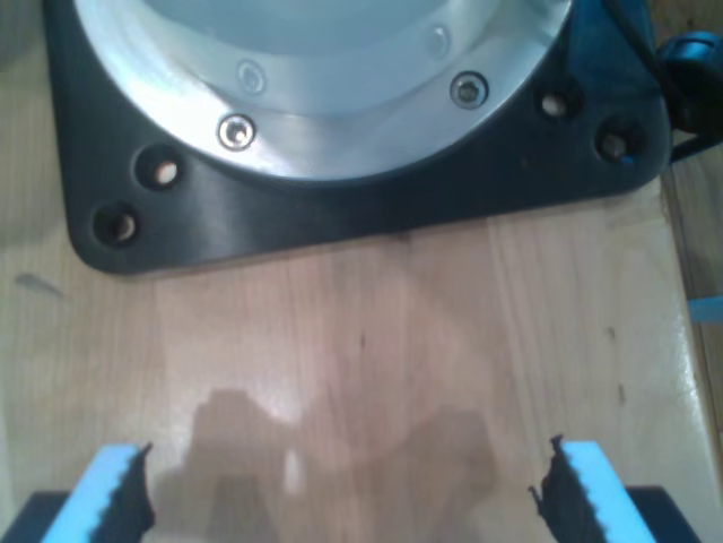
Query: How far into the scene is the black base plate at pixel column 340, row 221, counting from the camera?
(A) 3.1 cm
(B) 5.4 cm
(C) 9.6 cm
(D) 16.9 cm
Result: D
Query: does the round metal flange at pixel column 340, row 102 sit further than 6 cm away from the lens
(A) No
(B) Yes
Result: B
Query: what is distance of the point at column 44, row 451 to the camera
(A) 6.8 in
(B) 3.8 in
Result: A
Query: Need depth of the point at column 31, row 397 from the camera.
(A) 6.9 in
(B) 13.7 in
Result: A
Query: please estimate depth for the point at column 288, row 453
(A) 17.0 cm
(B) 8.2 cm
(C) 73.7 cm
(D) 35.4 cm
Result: A
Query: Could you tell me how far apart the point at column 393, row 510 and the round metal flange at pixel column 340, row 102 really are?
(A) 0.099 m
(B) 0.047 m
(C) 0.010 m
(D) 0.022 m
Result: A
